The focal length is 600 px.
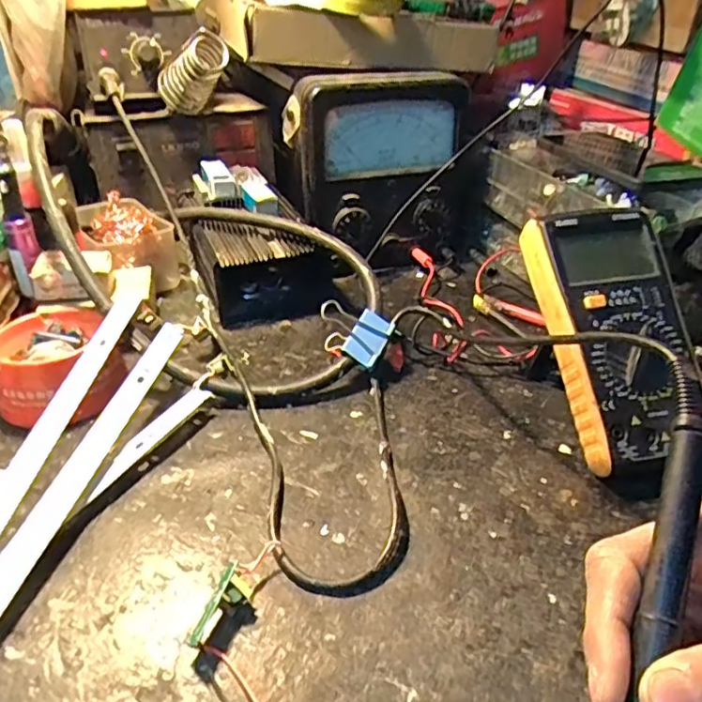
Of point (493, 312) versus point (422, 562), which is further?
point (493, 312)

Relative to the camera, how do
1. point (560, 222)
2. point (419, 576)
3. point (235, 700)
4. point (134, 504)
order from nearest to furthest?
point (235, 700)
point (419, 576)
point (134, 504)
point (560, 222)

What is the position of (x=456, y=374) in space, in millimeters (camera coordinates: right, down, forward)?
(81, 18, 461)

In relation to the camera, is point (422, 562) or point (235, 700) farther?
point (422, 562)

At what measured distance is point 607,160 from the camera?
708 millimetres

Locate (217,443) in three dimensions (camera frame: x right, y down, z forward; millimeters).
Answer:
(-87, 60, 390)

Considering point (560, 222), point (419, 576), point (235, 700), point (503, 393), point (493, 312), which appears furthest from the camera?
point (493, 312)

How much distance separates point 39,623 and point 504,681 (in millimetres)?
209

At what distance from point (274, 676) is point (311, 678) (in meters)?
0.02

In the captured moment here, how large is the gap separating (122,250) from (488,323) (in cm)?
33.1

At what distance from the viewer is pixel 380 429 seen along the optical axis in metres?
0.40

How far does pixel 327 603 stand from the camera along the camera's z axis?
0.29 m

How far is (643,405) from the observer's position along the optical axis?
0.36 m

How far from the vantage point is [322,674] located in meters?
0.26

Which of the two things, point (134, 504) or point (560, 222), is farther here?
point (560, 222)

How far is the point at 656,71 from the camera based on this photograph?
59.6cm

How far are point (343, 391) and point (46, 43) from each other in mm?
415

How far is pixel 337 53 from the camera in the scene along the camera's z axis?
1.827 ft

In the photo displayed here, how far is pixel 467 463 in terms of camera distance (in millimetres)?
374

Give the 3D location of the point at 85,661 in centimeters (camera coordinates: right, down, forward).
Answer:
(-11.5, 13.4, 26.1)

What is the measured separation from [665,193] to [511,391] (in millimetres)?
204

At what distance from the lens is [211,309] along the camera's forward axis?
0.52 metres

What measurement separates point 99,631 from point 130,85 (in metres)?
0.53
